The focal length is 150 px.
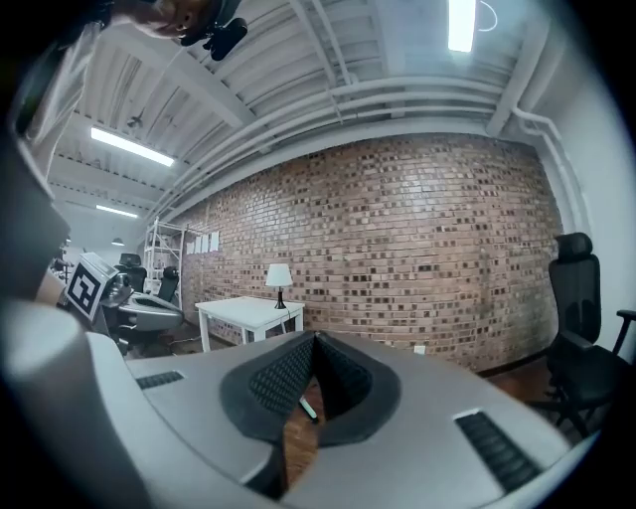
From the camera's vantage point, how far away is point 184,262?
230.8cm

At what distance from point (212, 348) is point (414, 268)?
7.989ft

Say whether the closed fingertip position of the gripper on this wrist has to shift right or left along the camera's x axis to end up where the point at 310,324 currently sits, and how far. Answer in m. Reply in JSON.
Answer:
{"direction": "left", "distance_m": 0.061}

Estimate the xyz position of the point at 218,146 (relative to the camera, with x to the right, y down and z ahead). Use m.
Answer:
(-1.200, -1.285, 1.387)

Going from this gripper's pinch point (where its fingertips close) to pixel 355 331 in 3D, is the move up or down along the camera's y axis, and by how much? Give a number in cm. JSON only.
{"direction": "down", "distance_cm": 59.1}

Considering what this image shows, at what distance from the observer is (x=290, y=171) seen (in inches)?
61.29

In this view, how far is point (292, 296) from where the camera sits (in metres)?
1.385

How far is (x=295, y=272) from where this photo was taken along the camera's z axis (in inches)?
55.11

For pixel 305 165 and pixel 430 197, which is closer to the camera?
pixel 430 197

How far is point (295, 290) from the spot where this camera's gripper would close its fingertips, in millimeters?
1324

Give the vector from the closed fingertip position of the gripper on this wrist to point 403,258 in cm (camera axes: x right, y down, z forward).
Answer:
(67.3, -1.1, 97.0)

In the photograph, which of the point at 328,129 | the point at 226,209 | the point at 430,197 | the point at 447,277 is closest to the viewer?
the point at 447,277

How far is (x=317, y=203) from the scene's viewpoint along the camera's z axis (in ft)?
4.560

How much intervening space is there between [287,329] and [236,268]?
37.86 inches

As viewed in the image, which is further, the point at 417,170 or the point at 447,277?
the point at 417,170

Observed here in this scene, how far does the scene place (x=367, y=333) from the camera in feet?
3.635

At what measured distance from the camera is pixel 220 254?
6.094 feet

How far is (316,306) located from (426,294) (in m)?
0.910

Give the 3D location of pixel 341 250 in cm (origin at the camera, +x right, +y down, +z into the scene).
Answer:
(19.7, -3.0, 126.5)

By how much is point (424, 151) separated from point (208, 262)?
297.6 centimetres

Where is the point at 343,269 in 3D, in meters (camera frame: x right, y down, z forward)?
(0.211, 0.137, 1.242)

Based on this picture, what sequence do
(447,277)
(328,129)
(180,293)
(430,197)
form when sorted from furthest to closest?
1. (180,293)
2. (328,129)
3. (430,197)
4. (447,277)

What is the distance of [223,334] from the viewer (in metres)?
1.707

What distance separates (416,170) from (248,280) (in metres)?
2.014

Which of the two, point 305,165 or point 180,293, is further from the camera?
point 180,293

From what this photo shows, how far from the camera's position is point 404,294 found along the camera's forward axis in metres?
1.044

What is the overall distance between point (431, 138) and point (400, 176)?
1.910ft
